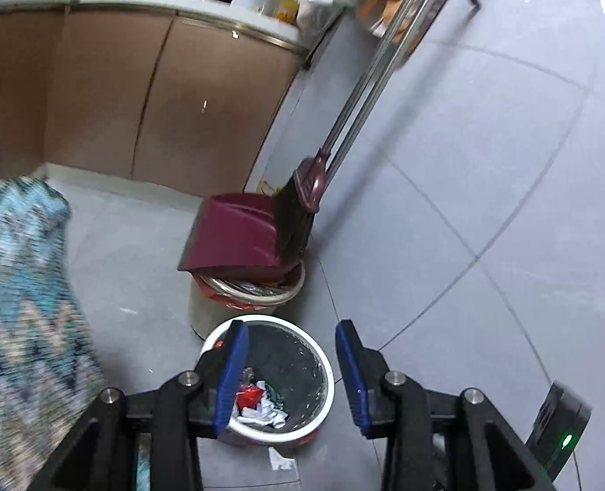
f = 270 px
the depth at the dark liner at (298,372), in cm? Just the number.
52.6
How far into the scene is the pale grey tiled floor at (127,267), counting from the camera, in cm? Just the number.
72.7
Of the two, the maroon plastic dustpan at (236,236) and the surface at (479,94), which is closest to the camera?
surface at (479,94)
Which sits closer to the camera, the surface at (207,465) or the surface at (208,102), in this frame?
surface at (207,465)
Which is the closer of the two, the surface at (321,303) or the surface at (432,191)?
surface at (432,191)
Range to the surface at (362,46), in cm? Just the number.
57.9
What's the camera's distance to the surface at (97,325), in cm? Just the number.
54.5
